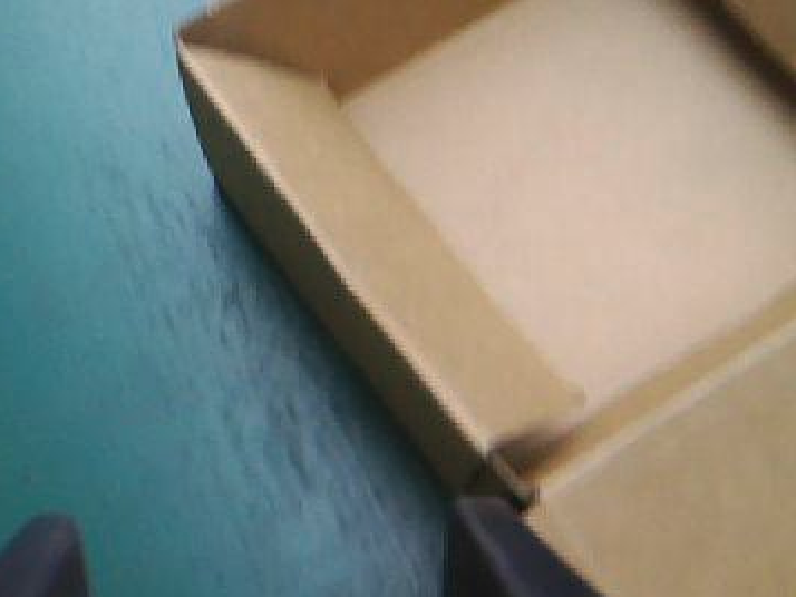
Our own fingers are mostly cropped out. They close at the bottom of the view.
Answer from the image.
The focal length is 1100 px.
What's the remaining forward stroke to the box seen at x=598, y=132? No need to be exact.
Close to 37 cm.
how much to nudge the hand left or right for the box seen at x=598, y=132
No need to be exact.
Roughly 15 cm right.
